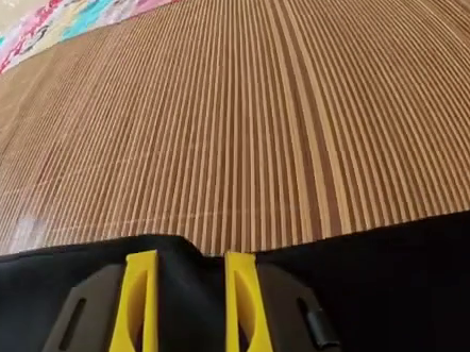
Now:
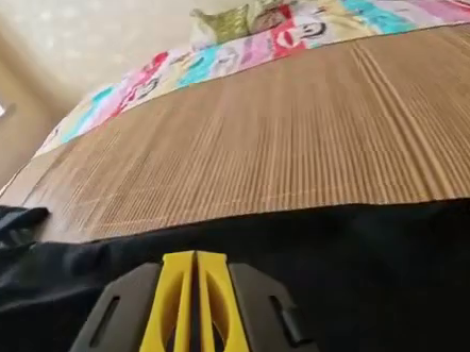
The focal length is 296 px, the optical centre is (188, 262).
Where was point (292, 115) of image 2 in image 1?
[173, 87]
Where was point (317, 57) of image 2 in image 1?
[224, 0]
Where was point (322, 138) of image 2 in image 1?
[201, 129]
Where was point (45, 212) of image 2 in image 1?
out of view
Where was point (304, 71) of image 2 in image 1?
[207, 17]
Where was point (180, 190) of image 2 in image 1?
[35, 201]
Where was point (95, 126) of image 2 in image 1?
out of view
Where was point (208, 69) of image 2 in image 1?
[102, 12]
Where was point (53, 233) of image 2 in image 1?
out of view
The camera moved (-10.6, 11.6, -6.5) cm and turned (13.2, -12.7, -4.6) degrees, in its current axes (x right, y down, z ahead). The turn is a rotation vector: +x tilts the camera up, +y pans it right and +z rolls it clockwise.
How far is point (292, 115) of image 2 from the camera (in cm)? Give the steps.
In image 1: (173, 87)
Lens distortion: too large to triangulate
Depth by eye ≈ 48.8 cm
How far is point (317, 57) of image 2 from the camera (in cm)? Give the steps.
In image 1: (224, 0)
Lens distortion: too large to triangulate
Depth by eye ≈ 61.1 cm
